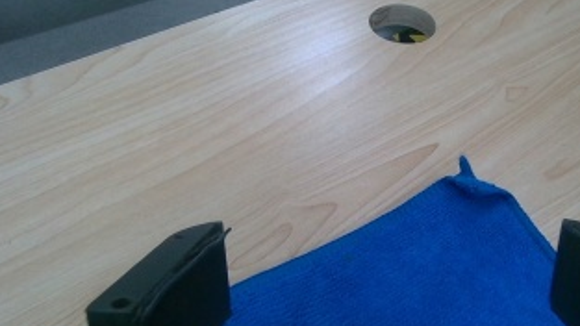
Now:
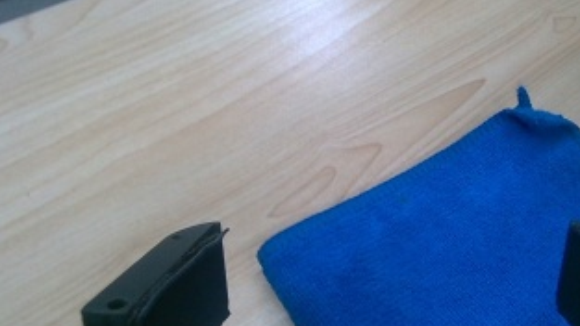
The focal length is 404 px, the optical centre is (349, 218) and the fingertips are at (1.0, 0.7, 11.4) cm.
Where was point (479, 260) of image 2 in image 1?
[413, 317]
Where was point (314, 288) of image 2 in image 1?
out of view
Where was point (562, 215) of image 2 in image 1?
[495, 276]
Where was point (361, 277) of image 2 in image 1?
out of view
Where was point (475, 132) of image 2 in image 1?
[419, 196]
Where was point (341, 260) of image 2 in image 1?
[283, 314]
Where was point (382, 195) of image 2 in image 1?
[329, 254]
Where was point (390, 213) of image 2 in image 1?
[334, 271]
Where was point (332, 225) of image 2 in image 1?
[278, 281]
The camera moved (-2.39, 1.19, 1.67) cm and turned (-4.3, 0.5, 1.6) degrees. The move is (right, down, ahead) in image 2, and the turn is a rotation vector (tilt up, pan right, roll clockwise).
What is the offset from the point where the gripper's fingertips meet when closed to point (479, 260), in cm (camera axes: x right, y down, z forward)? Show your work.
Same point in image 1: (413, 317)
Lens distortion: small
With the camera's turn undone = (413, 317) rotated by (4.3, -0.5, -1.6) degrees = (411, 284)
Disparity in x = 411 - 479 = -68 px
Pixels from centre = 411 - 349 = 62 px
Depth = (focal length · move right - pixels from centre · move ahead) / disparity = (404 · (-2.39) - 62 · 1.67) / (-68) = (-965.56 - 103.54) / (-68) = -1069.1 / (-68) = 15.7 cm
Right of the camera = (x - centre x) · depth / focal length = (479 - 349) · 15.7 / 404 = 5.1 cm
Down from the camera = (y - centre y) · depth / focal length = (260 - 218) · 15.7 / 404 = 1.6 cm
Offset = (right, down, depth) - fingertips = (5.1, 1.6, 15.7) - (1.0, 0.7, 11.4) = (4.1, 0.9, 4.3) cm
Between the fingers? no
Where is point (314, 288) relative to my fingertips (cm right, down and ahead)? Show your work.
Same point in image 1: out of view, so can't triangulate
Estimated depth ≈ 14.8 cm
Right of the camera = (x - centre x) · depth / focal length = (314 - 349) · 14.8 / 404 = -1.3 cm
Down from the camera = (y - centre y) · depth / focal length = (288 - 218) · 14.8 / 404 = 2.6 cm
Offset = (right, down, depth) - fingertips = (-1.3, 2.6, 14.8) - (1.0, 0.7, 11.4) = (-2.3, 1.9, 3.4) cm
Between the fingers? no
